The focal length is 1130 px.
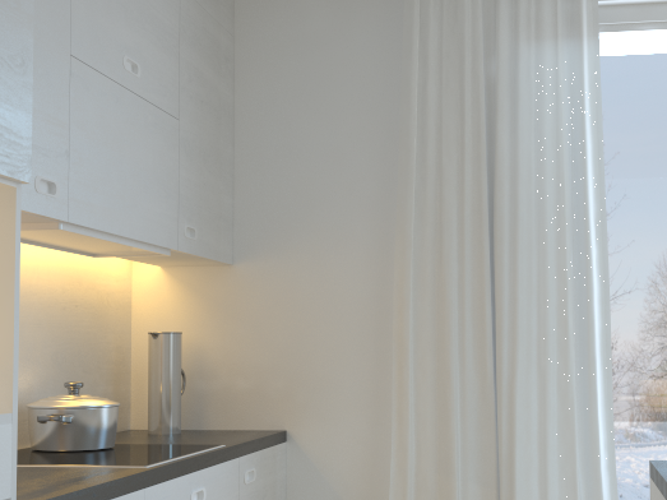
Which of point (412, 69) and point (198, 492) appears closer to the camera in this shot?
point (198, 492)

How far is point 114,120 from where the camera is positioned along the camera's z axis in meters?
3.09

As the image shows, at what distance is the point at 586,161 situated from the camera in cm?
386

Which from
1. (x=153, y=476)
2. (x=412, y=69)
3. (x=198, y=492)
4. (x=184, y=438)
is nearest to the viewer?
(x=153, y=476)

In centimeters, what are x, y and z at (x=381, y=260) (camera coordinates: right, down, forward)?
(17, 4, 405)

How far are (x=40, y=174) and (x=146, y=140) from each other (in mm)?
700

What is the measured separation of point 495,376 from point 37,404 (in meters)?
1.54

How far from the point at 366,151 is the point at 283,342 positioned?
2.48 feet

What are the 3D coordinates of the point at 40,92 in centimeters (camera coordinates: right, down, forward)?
(-68, -37, 266)

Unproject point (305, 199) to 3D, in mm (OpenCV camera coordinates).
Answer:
(-101, -183, 4124)

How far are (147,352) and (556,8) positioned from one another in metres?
1.93

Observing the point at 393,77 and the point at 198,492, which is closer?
the point at 198,492

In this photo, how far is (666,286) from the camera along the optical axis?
393cm

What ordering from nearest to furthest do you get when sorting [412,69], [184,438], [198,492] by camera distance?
[198,492] < [184,438] < [412,69]

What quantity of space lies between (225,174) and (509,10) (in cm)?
117

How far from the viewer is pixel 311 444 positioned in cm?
404

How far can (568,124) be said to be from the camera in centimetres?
391

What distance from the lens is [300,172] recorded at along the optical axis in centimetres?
414

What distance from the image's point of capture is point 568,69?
3939mm

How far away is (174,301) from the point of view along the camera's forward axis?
419 centimetres

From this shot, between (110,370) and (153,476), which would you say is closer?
(153,476)

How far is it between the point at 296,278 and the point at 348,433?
1.92 ft

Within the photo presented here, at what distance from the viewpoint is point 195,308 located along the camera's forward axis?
164 inches
